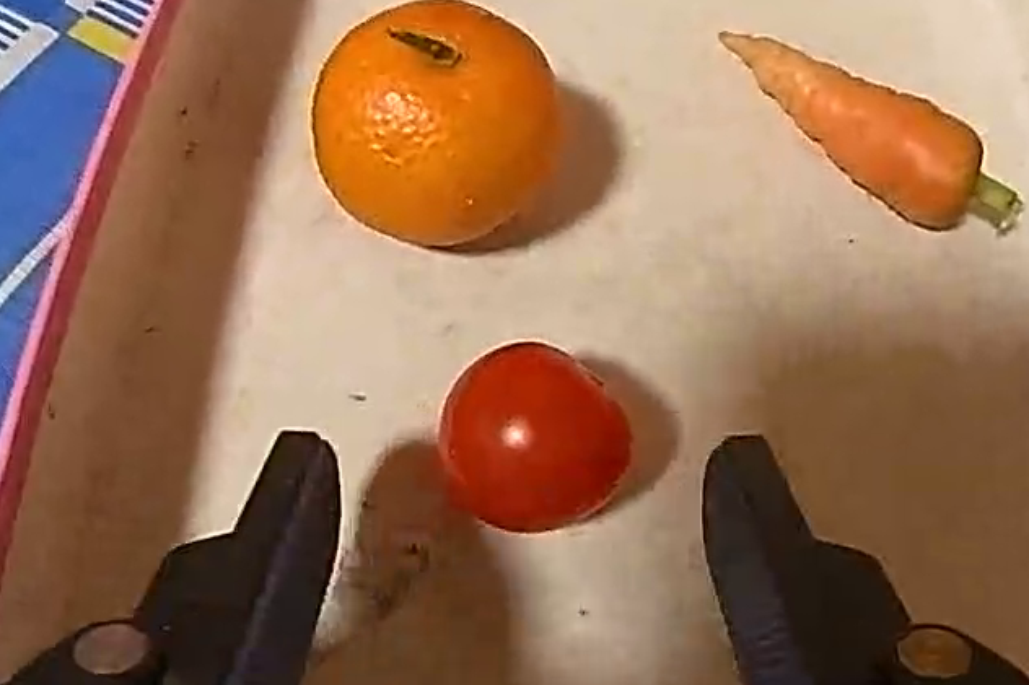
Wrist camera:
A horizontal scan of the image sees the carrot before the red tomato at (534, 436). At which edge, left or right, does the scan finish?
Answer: left
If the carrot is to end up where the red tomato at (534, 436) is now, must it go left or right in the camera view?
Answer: left
